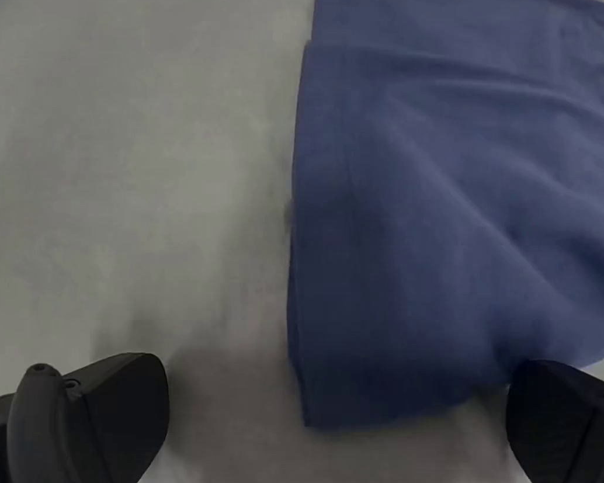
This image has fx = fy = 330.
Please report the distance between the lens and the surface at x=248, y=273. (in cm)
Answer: around 10.9 centimeters
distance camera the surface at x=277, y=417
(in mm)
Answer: around 90 millimeters
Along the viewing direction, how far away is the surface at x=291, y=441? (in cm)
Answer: around 8.7 centimeters
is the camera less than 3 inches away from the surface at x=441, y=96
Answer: no
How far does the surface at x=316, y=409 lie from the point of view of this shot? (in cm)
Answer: around 9.0 centimeters
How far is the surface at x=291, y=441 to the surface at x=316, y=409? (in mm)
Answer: around 12 millimeters
